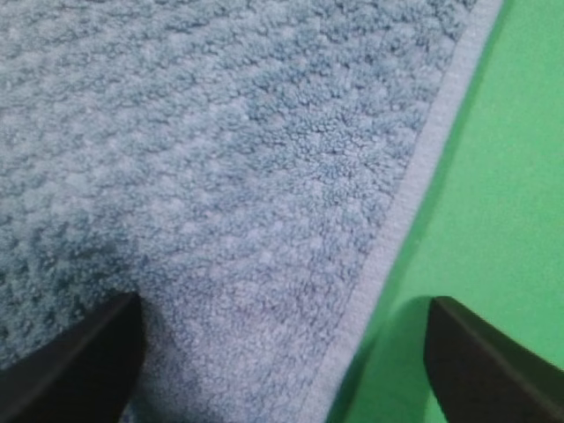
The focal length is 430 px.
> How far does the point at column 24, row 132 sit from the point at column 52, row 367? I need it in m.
Looks like 0.07 m.
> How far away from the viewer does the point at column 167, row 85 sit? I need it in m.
It's roughly 0.12 m from the lens.
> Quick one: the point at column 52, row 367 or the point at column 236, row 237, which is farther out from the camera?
Farther: the point at column 236, row 237
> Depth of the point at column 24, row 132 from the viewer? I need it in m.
The camera is 0.12 m from the point at column 24, row 132.
